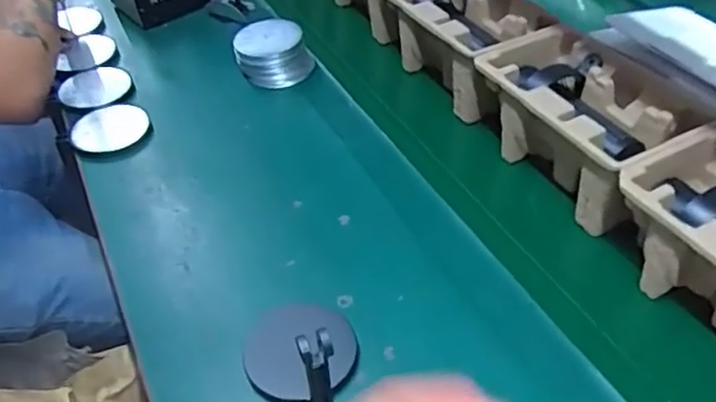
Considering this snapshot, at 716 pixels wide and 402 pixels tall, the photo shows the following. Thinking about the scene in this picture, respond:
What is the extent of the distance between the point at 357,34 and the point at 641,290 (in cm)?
61.4

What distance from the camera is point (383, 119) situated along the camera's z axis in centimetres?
86.1

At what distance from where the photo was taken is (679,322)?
60.3cm

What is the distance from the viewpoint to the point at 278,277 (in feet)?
2.160

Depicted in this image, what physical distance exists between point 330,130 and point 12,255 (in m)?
0.467

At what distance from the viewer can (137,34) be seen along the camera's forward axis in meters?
1.021

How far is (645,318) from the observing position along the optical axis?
618 millimetres

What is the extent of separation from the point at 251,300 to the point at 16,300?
0.418 m

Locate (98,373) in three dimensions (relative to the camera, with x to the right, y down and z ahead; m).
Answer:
(-0.362, 0.241, 0.907)

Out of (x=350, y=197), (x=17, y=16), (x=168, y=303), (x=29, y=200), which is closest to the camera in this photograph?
(x=168, y=303)

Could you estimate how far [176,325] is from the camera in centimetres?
63.9

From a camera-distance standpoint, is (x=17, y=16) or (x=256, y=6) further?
(x=256, y=6)

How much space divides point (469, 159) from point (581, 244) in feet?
0.597

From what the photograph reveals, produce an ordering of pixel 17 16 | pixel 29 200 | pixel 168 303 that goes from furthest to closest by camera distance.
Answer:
pixel 29 200
pixel 17 16
pixel 168 303

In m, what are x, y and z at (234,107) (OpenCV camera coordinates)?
(-0.166, -0.126, 0.878)

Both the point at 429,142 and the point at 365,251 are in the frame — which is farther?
the point at 429,142

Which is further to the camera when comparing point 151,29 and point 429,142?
point 151,29

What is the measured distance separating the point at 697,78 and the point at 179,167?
0.587 metres

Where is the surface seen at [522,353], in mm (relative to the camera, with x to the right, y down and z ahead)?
(144, 134, 578)

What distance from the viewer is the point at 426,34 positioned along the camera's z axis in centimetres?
84.5

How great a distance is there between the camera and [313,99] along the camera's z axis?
0.877m

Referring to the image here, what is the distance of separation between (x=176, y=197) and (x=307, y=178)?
0.501 feet

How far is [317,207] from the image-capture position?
722mm
